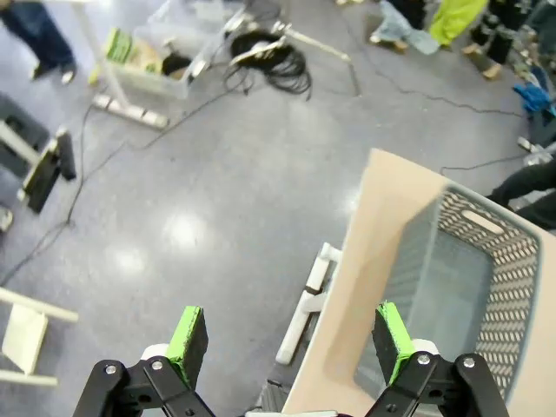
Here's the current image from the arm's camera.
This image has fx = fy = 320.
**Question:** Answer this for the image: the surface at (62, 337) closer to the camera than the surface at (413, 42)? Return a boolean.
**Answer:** True

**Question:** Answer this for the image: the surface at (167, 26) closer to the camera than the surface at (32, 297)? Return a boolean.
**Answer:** False

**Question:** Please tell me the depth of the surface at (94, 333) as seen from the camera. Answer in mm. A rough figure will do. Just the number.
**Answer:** 1161

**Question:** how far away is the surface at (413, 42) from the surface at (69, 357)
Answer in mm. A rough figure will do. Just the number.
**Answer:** 2759

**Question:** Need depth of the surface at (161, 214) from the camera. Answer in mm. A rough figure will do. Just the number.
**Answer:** 1348

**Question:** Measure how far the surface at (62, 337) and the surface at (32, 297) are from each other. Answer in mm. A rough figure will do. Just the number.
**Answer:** 265

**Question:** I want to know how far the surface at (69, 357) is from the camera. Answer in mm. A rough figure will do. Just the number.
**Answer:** 1110

